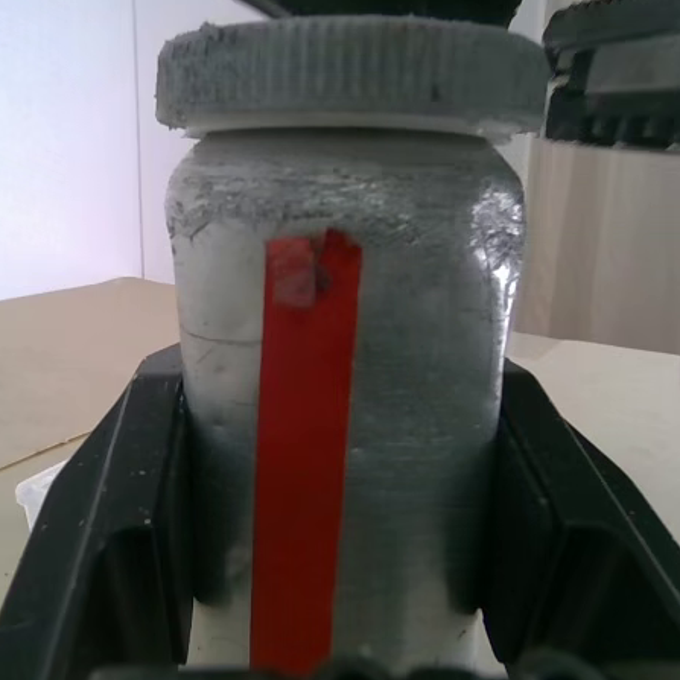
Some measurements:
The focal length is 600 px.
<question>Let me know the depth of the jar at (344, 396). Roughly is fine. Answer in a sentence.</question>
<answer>The jar at (344, 396) lies at roughly 0.06 m from the camera.</answer>
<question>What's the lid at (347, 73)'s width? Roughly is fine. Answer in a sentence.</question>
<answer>In reality, the lid at (347, 73) is 0.01 m wide.</answer>
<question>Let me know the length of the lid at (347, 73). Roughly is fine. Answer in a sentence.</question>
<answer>Lengthwise, the lid at (347, 73) comes in at around 0.04 m.</answer>
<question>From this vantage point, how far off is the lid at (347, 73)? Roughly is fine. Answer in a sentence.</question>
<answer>In this image, the depth of the lid at (347, 73) is roughly 0.06 m.</answer>
